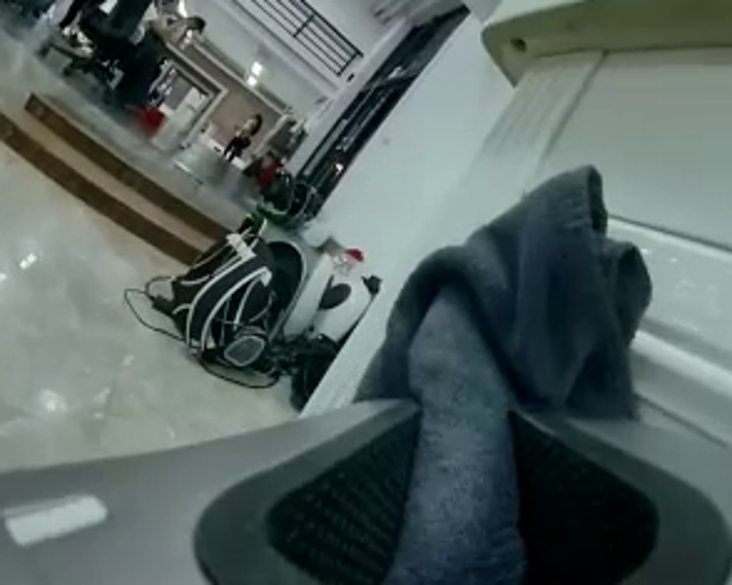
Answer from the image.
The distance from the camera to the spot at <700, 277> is 76 millimeters.
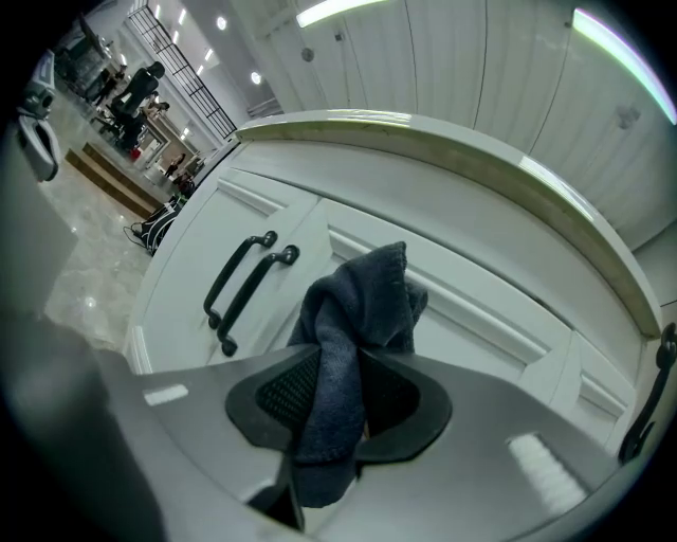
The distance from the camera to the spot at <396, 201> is 136 millimeters.
